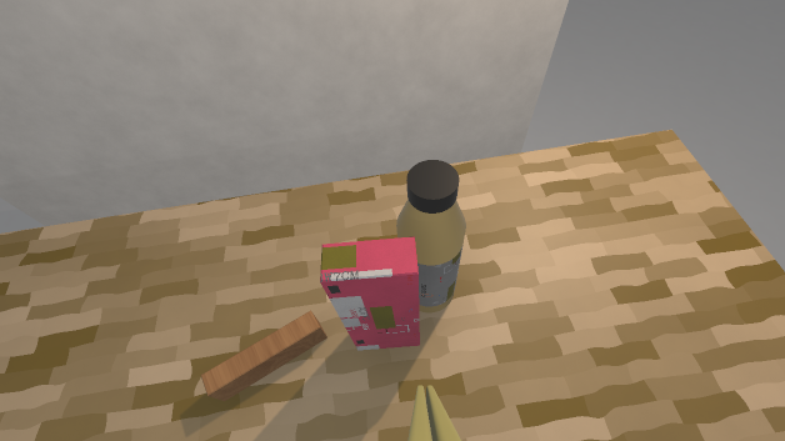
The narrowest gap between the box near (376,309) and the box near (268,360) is 3 cm.
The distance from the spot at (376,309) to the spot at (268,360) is 11 cm.
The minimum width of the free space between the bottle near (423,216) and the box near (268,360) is 8 cm.
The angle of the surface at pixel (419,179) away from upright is 90 deg.
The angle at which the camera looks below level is 55 deg.
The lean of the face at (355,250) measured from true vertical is 90 deg.
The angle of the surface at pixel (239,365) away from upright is 89 deg.
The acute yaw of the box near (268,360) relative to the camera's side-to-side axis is 32 deg.
